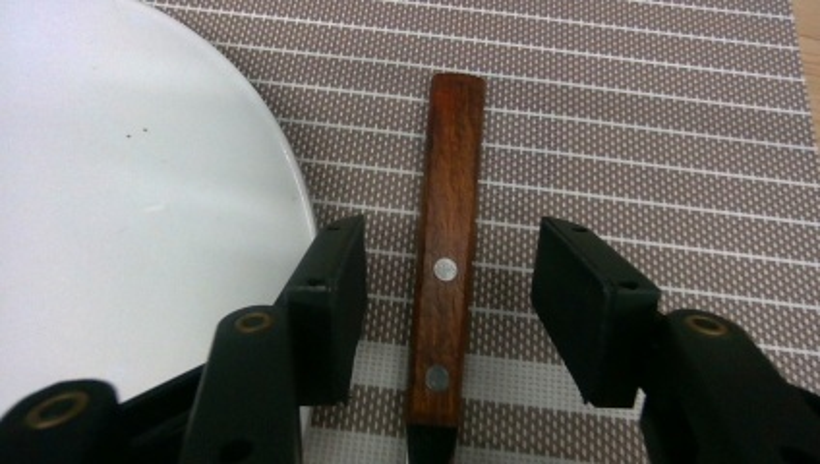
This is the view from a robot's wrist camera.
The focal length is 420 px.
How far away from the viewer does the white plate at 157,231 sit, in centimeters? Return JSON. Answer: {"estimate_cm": 11.5}
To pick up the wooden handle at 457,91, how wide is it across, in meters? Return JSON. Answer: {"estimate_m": 0.014}
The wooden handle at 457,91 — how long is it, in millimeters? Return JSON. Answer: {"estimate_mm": 96}
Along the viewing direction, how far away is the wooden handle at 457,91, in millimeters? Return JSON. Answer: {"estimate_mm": 125}
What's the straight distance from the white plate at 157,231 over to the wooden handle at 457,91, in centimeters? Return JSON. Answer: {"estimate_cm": 9.4}
